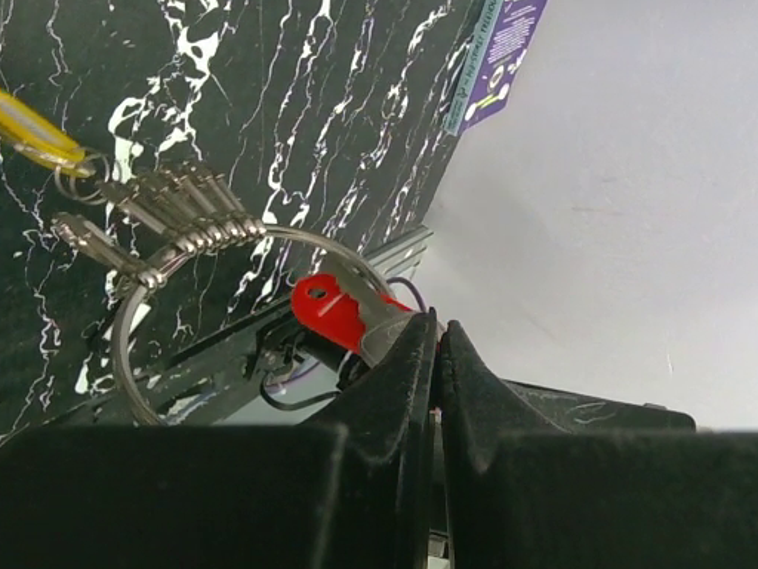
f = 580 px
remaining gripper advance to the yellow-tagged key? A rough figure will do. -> 10 centimeters
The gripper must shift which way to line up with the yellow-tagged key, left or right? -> Left
